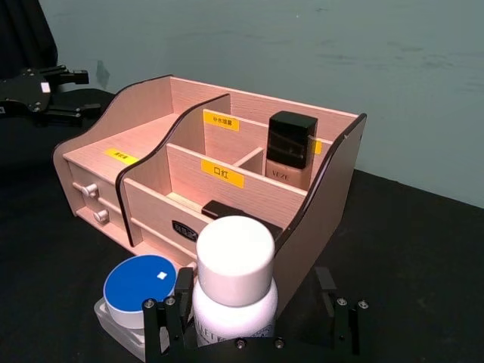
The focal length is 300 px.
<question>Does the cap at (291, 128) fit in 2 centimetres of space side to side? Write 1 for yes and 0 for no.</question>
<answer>0</answer>
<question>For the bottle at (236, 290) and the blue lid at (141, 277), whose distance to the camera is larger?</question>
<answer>My answer is the blue lid.</answer>
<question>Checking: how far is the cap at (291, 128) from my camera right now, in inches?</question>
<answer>10 inches.</answer>
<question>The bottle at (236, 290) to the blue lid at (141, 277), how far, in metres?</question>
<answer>Somewhere around 0.12 metres.</answer>
